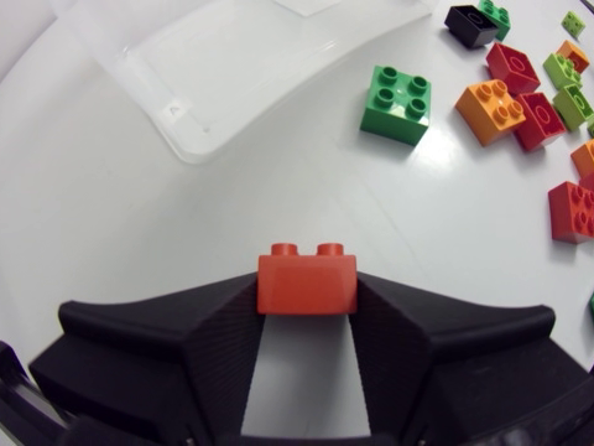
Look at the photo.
[INFO] the small red brick at column 307, row 279 observed depth: 9 centimetres
[INFO] camera range to the spot at column 529, row 192: 12 centimetres
[INFO] the spot at column 89, row 149 depth (from camera): 14 centimetres
[INFO] the spot at column 410, row 170 depth (from camera): 13 centimetres
[INFO] the spot at column 264, row 259 distance from viewpoint: 9 centimetres
